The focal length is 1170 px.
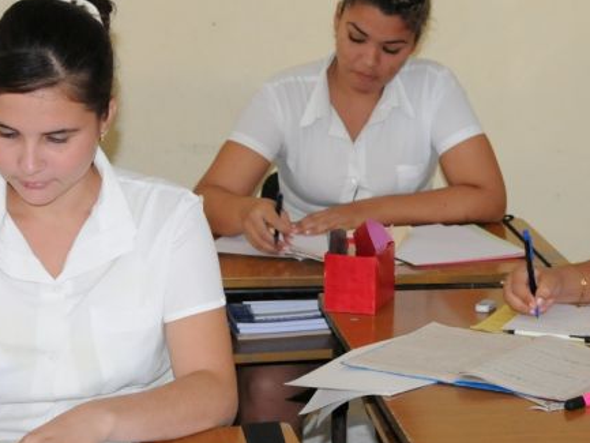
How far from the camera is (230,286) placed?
258 cm

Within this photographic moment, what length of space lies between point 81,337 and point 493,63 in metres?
2.41

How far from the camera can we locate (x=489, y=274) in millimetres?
2655

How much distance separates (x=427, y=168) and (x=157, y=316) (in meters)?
1.52

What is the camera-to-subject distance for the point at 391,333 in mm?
2218

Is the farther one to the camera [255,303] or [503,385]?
[255,303]

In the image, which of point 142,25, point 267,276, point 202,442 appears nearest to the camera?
point 202,442

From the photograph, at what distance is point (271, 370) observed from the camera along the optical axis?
287cm

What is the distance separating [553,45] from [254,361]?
1.84 meters

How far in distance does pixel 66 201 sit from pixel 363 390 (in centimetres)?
56

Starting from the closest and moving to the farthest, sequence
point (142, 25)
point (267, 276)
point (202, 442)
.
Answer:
1. point (202, 442)
2. point (267, 276)
3. point (142, 25)

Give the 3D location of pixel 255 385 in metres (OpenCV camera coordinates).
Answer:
(-0.10, 0.40, 2.88)

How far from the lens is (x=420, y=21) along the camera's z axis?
9.53 ft

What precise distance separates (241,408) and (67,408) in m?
1.11

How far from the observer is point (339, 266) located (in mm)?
2300

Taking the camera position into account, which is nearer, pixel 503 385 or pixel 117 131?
pixel 503 385

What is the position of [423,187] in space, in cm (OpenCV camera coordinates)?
(36, -10, 329)

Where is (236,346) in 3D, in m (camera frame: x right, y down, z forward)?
(-0.13, 0.28, 2.63)

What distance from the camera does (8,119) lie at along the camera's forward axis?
1.72 meters

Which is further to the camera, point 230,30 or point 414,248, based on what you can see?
point 230,30

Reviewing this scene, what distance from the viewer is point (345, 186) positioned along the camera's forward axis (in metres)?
3.15

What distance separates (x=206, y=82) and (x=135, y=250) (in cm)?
204

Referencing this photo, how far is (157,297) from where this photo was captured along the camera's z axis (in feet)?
6.08
